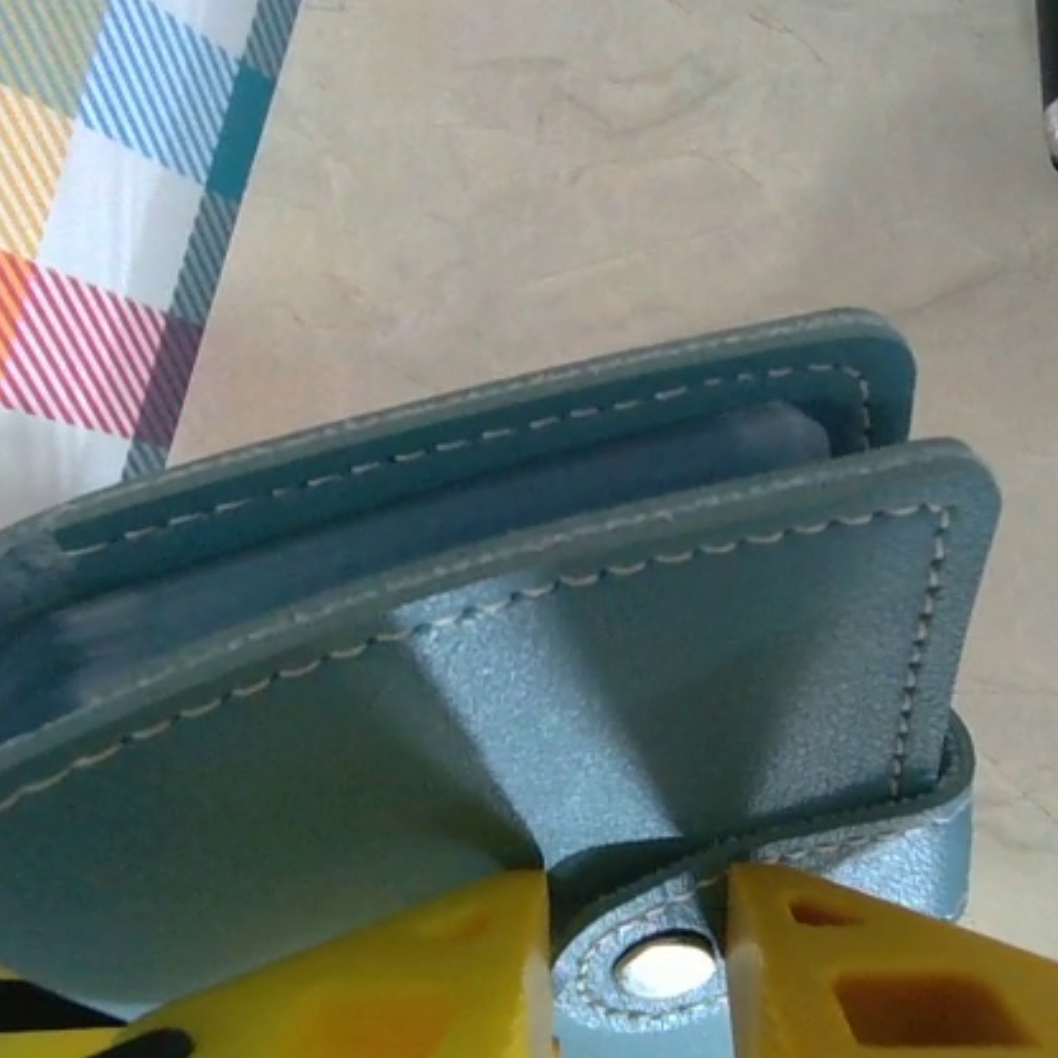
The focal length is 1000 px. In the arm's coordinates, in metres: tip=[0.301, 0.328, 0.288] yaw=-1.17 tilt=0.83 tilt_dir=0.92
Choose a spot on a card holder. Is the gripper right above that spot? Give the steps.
Card holder: pixel (456, 693)
Where the gripper would land: (640, 921)
Error right in the picture ≈ 0.004 m
Error up in the picture ≈ 0.018 m
Picture right, in the arm's axes = (cos(yaw), sin(yaw)) = (cos(-1.17), sin(-1.17)) = (0.390, -0.921)
Picture up, in the arm's axes = (-sin(yaw), cos(yaw)) = (0.921, 0.390)
Move = error right × picture right + error up × picture up = 0.004 × (0.390, -0.921) + 0.018 × (0.921, 0.390) = (0.018, 0.003) m
New position = tip + move = (0.301, 0.328) + (0.018, 0.003) = (0.319, 0.331) m
Distance to move = √(0.018² + 0.003²) = 0.018 m
Lined up (within 0.02 m)? 0.018 < 0.02, so yes
